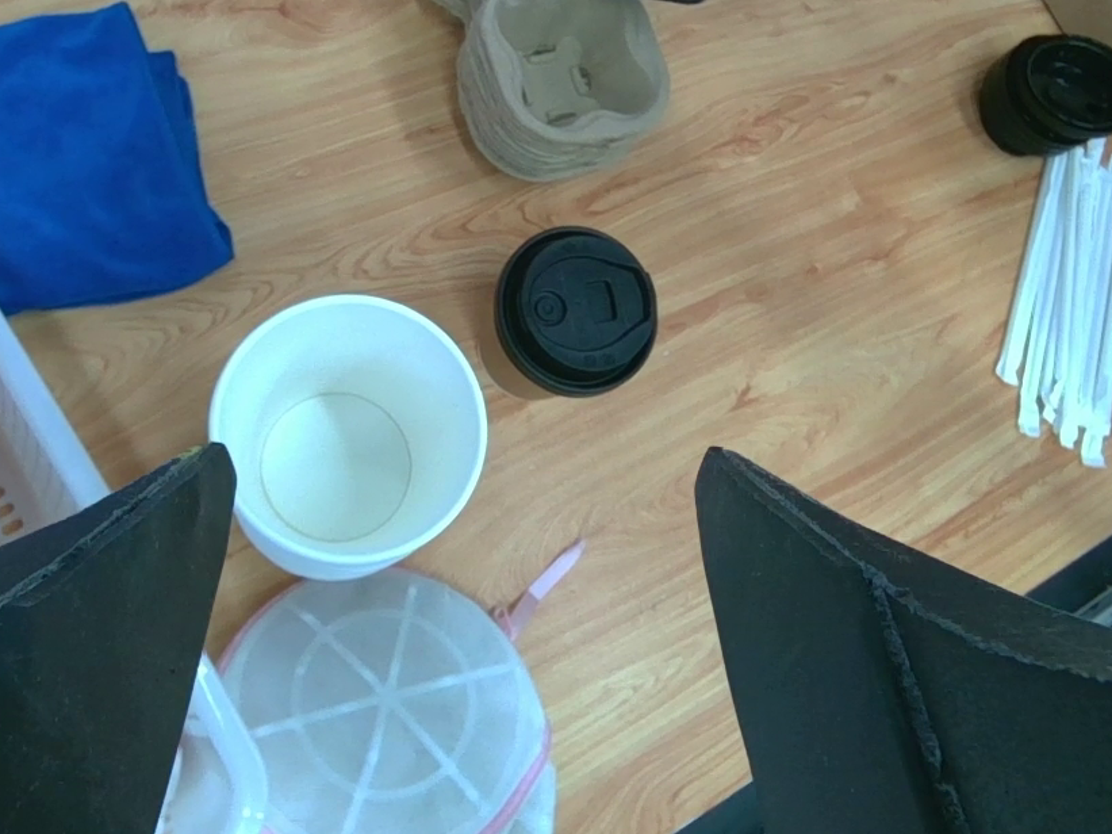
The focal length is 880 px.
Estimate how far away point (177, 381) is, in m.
0.491
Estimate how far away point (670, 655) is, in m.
0.524
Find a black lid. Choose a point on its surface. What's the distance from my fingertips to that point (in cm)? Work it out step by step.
Where the fingertips would meet: pixel (463, 472), depth ≈ 14.9 cm
Black lid: pixel (572, 282), depth ≈ 44.6 cm
Ahead = object depth - fingertip depth = 44.6 - 14.9 = 29.7 cm
Right of the fingertips ≈ 5.4 cm
Down from the fingertips ≈ -5.9 cm
Total distance = sqrt(ahead^2 + right^2 + down^2) = sqrt(29.7^2 + 5.4^2 + (-5.9)^2) = 30.8 cm
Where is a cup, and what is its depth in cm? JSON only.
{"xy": [351, 404], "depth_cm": 37.1}
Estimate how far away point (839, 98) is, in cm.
65.1
